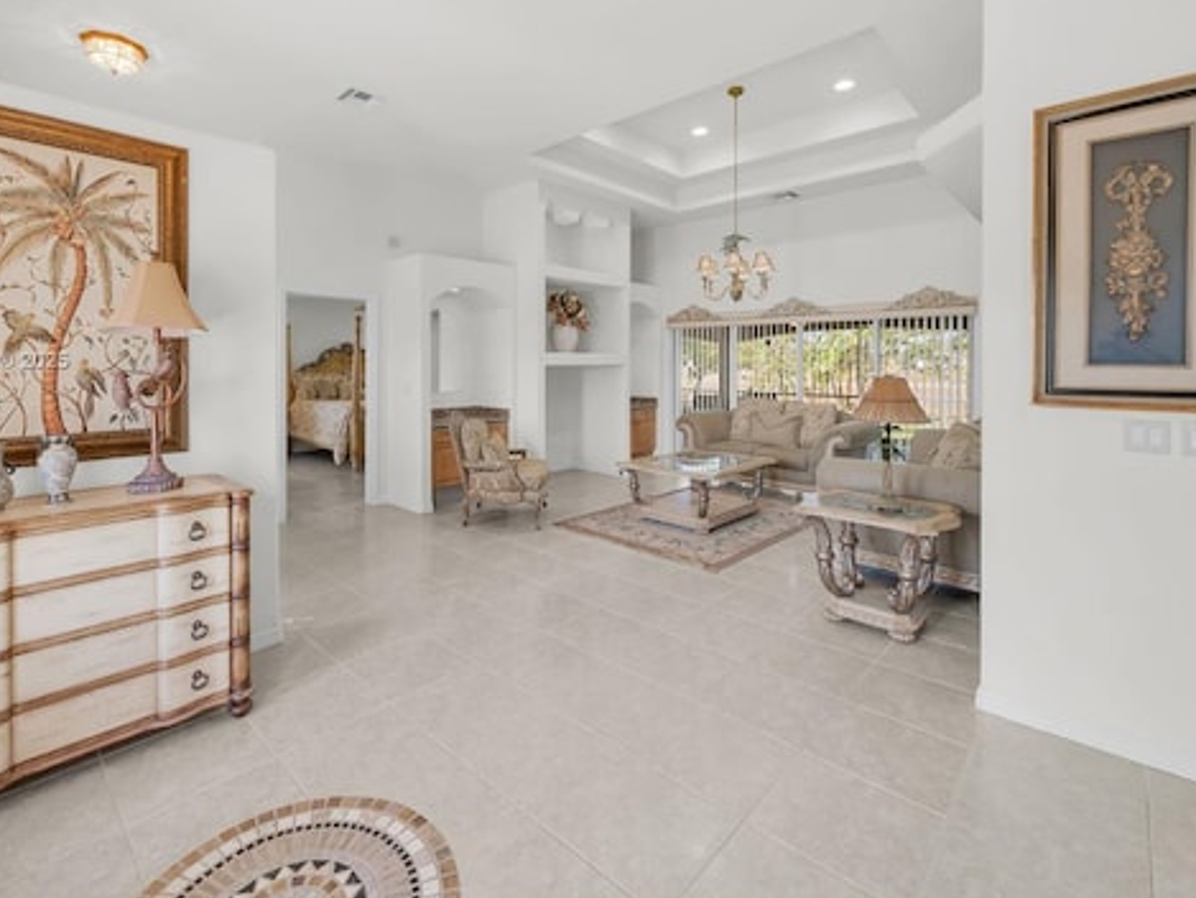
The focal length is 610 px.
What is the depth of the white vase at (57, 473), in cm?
223.8
